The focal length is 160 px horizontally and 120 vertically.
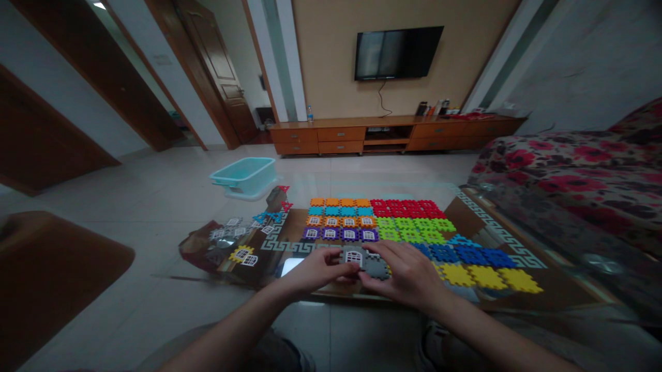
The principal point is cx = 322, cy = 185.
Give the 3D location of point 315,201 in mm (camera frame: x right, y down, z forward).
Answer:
(-27, 82, 620)

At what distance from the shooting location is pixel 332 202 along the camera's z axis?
60.7 centimetres

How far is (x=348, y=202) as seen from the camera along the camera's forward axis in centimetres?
59.8

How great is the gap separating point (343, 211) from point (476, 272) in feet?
1.196

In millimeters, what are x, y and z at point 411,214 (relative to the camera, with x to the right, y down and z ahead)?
(292, 129, 526)

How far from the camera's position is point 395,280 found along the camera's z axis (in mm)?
233

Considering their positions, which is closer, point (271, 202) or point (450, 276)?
point (450, 276)

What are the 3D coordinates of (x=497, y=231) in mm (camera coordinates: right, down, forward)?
(507, 176, 462)

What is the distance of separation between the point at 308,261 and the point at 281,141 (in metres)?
1.863

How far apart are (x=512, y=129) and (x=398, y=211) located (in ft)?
6.522

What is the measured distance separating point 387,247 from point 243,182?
0.550 m

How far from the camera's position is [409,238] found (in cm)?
44.6

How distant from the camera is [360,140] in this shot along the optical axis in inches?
68.47

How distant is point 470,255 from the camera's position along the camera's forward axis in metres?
0.396

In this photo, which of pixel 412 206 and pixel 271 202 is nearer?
pixel 412 206

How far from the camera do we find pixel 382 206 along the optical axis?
0.573 meters

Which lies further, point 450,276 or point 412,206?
point 412,206

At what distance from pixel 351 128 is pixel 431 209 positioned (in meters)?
1.429

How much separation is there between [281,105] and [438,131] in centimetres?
177.6

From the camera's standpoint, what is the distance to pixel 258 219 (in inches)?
21.64

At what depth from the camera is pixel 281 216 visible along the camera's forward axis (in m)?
0.568
